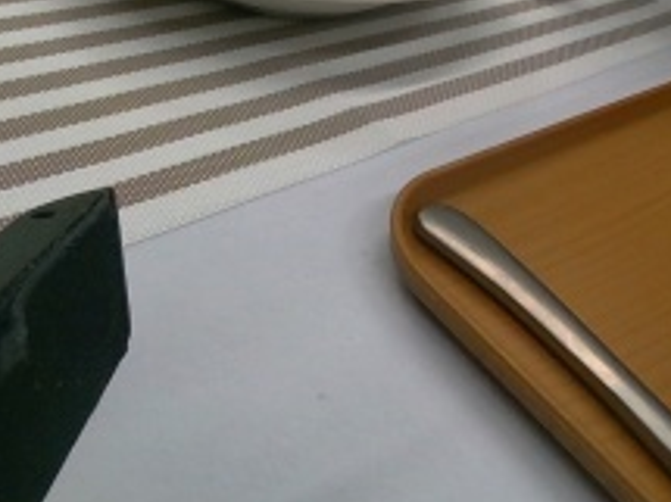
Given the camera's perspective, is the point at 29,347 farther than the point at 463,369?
No

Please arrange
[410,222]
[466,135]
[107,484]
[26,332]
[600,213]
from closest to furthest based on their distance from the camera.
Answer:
[26,332] → [107,484] → [410,222] → [600,213] → [466,135]

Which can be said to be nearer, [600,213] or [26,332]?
[26,332]

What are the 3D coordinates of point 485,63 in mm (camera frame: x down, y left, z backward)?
(-86, -69, -305)

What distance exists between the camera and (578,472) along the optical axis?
162 mm

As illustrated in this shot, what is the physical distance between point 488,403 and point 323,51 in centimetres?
17.5

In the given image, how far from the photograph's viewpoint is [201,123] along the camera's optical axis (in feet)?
0.778

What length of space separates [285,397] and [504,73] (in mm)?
200

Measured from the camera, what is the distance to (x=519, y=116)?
277 millimetres

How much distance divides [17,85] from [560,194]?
19.4 centimetres

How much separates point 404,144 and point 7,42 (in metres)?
0.155

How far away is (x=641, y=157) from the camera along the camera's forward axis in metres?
0.261

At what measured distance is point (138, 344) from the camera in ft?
0.555

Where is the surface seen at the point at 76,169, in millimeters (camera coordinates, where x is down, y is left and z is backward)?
(-25, 80, -209)

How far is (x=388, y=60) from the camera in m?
0.291

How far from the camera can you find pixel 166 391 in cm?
16.1

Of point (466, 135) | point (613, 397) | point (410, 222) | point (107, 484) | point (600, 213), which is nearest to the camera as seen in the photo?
point (107, 484)

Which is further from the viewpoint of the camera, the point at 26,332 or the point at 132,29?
the point at 132,29

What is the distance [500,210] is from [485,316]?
0.048 m

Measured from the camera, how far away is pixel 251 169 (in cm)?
22.3

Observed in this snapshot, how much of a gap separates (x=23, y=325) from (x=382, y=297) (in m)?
0.130

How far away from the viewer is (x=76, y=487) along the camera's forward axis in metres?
0.142

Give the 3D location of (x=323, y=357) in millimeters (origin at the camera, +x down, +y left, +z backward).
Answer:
(27, 3, -176)
